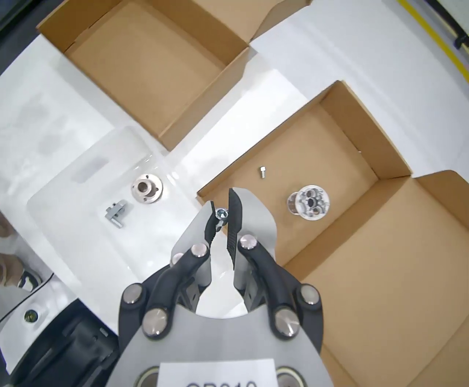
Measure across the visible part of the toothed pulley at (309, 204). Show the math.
Actual size ≈ 5.7 cm
Edges: (300, 189), (318, 219)
Size in the image = √((318 − 300)² + (219 − 189)²) = 35 px
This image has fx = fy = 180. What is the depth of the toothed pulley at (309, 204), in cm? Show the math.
Depth = focal length × actual size ÷ size in the image = 180 × 5.7 ÷ 35 = 29.3 cm
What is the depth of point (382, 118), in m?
0.935
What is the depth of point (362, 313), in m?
0.258
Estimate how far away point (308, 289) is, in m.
0.070
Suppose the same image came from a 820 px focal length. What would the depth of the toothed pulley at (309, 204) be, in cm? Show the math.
Depth = focal length × actual size ÷ size in the image = 820 × 5.7 ÷ 35 = 133.5 cm
